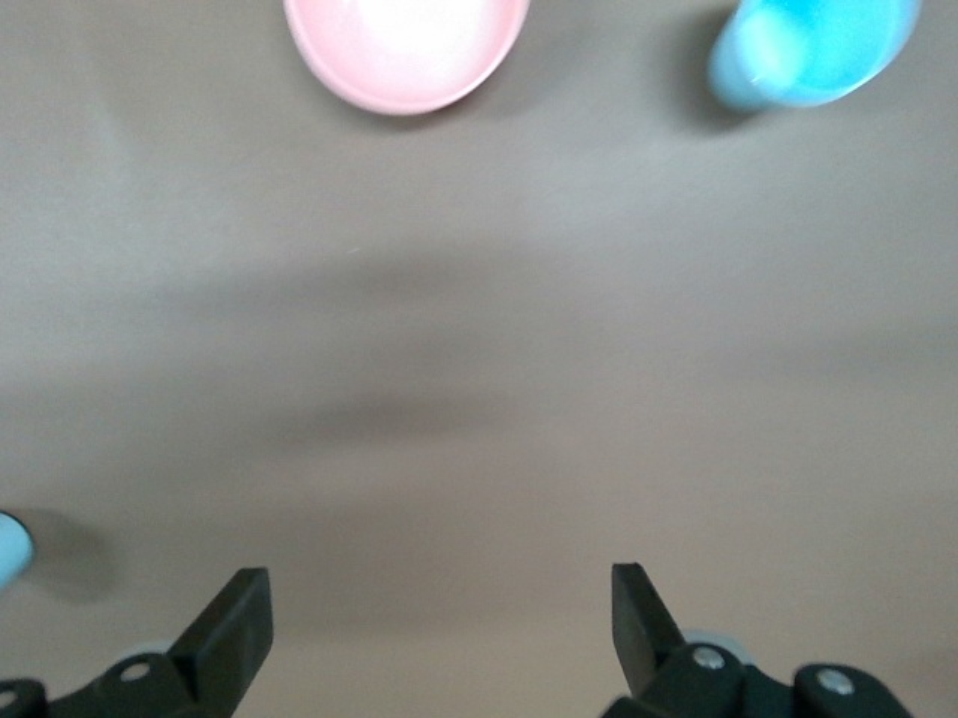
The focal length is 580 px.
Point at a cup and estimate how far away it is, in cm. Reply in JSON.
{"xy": [783, 53], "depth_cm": 34.9}
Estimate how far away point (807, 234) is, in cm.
37.7
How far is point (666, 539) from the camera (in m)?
0.440
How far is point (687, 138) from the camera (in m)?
0.368
